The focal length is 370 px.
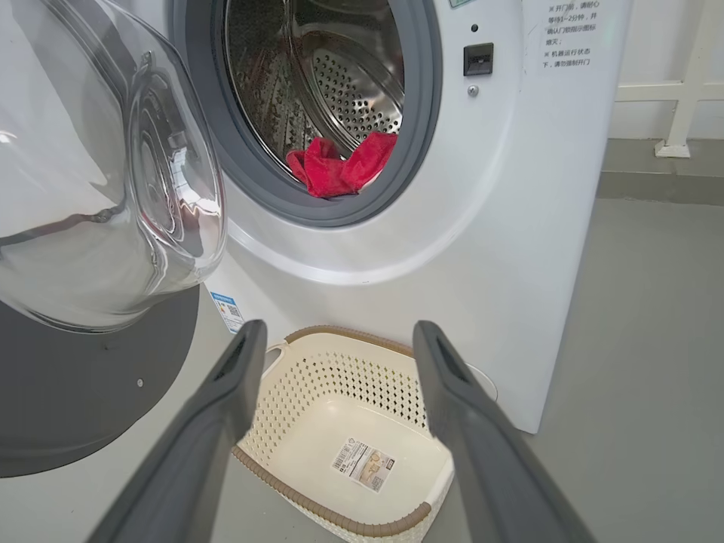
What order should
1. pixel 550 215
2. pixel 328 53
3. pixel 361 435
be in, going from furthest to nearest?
1. pixel 328 53
2. pixel 361 435
3. pixel 550 215

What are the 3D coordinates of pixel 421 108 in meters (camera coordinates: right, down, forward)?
(0.052, -0.142, 0.325)

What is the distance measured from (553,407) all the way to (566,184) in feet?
1.220

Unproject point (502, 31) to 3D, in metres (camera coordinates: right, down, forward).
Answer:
(0.100, -0.171, 0.268)

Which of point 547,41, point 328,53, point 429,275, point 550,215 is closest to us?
point 547,41

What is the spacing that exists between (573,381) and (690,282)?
1.066 feet

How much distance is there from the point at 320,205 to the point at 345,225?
40 mm

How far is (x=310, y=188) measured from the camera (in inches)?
19.85

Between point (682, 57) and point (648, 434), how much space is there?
856mm

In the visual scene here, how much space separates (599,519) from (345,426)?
0.318 meters

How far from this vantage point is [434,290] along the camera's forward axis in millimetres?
421

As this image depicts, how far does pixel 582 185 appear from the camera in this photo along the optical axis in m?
0.291

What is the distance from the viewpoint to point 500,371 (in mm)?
451

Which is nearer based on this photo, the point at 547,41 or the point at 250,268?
the point at 547,41

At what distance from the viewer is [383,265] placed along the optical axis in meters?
0.455

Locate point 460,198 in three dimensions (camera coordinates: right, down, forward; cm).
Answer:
(9.3, -6.9, 36.0)

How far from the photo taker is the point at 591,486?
0.450m

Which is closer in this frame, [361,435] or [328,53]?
[361,435]

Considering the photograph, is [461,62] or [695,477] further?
[695,477]

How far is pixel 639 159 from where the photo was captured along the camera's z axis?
943mm

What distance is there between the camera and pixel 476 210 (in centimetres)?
34.2

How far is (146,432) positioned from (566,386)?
664 millimetres

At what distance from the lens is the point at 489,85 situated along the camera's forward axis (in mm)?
294
